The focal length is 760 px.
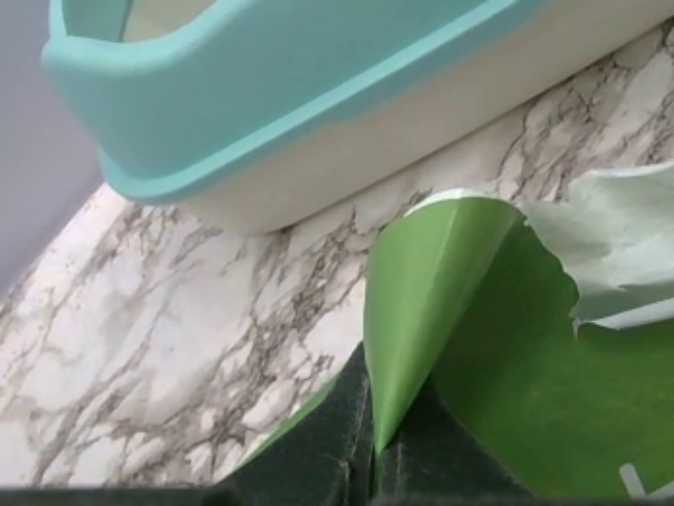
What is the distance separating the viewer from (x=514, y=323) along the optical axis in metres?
0.148

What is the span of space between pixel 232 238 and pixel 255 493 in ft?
1.627

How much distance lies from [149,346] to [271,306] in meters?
0.108

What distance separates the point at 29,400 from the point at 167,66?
317 mm

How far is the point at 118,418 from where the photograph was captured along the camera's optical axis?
0.538 meters

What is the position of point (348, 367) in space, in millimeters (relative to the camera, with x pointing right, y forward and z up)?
(2, 129, -20)

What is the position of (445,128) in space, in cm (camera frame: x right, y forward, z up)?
(6.7, 46.5, 7.7)

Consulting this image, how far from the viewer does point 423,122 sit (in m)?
0.455

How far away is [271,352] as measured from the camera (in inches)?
19.17

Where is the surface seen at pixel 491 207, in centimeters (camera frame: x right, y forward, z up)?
(2.3, 11.1, 0.7)

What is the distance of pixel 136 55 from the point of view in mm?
422

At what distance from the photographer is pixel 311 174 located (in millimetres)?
477

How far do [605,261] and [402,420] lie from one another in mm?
114

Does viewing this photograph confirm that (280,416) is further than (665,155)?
Yes

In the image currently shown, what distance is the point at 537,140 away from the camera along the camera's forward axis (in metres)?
0.453

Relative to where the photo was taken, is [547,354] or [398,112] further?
[398,112]

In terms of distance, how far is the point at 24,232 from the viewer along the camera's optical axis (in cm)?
70.9

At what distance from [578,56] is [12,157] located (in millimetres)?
482

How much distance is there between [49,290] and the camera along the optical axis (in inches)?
26.44

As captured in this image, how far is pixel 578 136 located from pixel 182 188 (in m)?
0.237

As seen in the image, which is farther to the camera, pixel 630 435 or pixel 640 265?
pixel 640 265

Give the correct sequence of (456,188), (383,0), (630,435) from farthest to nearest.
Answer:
(456,188) > (383,0) > (630,435)

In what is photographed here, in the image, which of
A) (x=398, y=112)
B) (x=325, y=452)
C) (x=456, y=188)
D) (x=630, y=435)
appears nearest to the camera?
(x=325, y=452)
